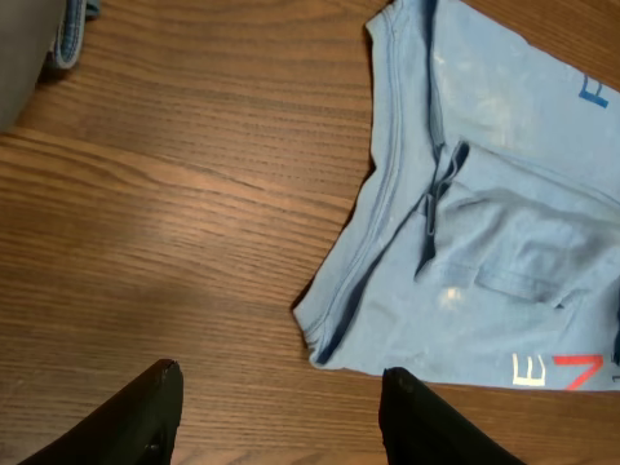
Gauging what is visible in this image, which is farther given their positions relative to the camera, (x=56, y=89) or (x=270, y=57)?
(x=270, y=57)

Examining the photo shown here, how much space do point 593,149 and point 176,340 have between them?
1.167 ft

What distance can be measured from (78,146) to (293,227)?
129 mm

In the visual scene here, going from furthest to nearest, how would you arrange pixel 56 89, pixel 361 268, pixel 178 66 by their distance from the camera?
pixel 361 268 → pixel 178 66 → pixel 56 89

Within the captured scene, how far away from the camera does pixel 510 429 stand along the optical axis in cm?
33.4

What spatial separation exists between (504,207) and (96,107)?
0.26m

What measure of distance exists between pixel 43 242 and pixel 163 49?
0.12m

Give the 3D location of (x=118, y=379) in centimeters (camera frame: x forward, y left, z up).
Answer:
(22.4, 10.6, -8.1)

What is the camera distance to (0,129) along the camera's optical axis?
14.6 cm

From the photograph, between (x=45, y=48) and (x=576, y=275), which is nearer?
(x=45, y=48)

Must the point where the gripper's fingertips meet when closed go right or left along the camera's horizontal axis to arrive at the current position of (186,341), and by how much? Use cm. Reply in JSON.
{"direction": "left", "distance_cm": 6.5}

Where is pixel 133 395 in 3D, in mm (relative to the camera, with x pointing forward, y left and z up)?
(73, 32, -29)

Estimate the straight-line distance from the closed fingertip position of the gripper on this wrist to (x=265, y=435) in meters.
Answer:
0.19

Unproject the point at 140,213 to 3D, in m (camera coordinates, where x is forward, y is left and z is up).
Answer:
(0.226, 0.094, 0.010)

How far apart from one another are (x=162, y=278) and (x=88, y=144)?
0.269ft

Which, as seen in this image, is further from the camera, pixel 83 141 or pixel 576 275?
pixel 576 275

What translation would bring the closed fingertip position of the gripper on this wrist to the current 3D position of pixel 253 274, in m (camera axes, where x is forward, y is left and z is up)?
(0.157, 0.027, 0.009)

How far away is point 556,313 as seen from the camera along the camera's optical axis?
34.6cm

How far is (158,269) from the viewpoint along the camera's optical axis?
0.23m

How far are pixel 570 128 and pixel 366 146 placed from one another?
18.4cm

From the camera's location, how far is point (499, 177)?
305 millimetres

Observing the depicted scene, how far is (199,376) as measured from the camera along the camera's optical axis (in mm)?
241

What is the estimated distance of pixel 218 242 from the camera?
24.3 centimetres

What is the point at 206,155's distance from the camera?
239mm

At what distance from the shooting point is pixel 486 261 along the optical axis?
0.966ft

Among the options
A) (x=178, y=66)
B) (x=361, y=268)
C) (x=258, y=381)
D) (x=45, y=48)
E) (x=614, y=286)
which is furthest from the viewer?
(x=614, y=286)

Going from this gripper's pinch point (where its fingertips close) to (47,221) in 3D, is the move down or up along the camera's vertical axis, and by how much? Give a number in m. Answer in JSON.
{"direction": "up", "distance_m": 0.040}
